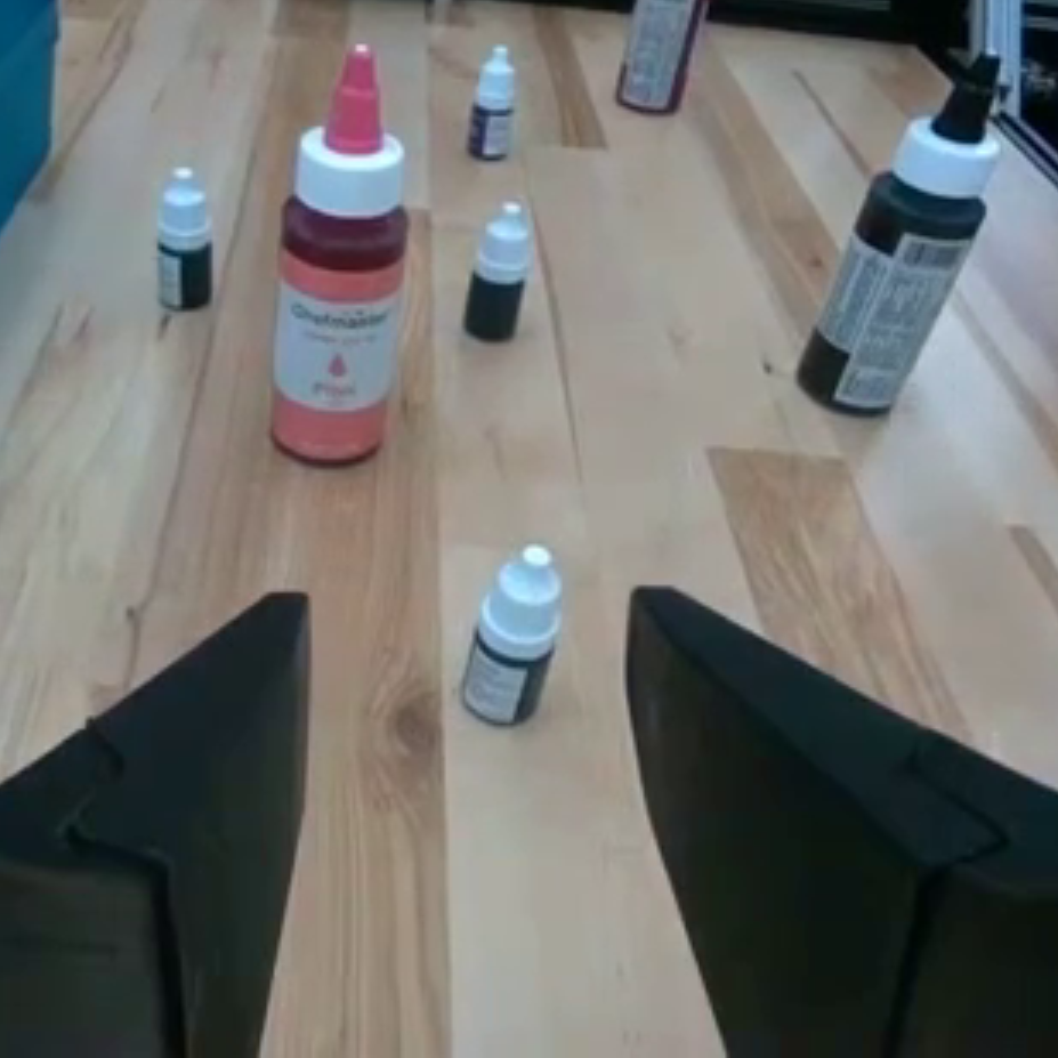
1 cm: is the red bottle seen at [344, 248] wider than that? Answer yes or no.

Yes

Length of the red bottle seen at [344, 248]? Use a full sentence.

Lengthwise, the red bottle seen at [344, 248] comes in at around 11.8 cm.

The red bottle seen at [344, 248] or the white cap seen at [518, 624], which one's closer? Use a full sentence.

Measured from the camera, the closer of the white cap seen at [518, 624] and the red bottle seen at [344, 248] is the white cap.

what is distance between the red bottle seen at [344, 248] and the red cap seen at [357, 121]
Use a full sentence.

The red cap seen at [357, 121] lies at a distance from the red bottle seen at [344, 248] of about 3.2 cm.

